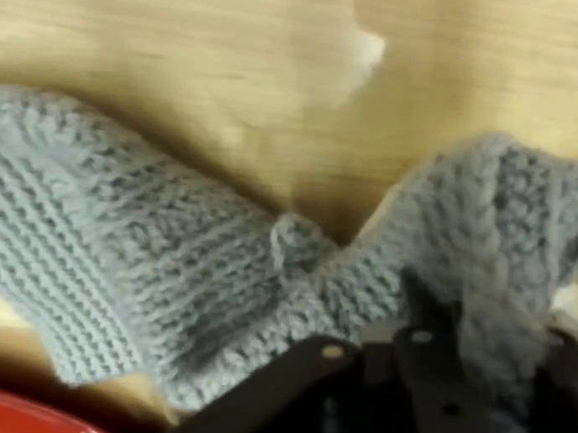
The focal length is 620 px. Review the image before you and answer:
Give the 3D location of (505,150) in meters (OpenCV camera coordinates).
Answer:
(0.048, -0.015, 0.133)

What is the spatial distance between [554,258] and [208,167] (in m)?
0.12

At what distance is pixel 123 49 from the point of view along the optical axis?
176 millimetres

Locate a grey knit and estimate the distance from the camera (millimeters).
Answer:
(56, 226), 202 millimeters

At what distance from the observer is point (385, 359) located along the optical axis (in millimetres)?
124

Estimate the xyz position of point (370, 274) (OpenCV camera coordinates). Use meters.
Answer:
(0.021, 0.015, 0.159)

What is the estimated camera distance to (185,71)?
179 millimetres

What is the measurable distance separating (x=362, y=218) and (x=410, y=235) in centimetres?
6.6

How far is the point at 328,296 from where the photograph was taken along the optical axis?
0.17 meters

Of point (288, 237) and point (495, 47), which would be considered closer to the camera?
point (495, 47)

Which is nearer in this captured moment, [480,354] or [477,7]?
[480,354]

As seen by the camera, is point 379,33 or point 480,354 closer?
point 480,354

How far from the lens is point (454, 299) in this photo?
134mm

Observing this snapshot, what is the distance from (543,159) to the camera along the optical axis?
13.3cm

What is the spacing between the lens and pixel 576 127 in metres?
0.17

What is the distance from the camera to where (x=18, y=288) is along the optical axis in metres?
0.22
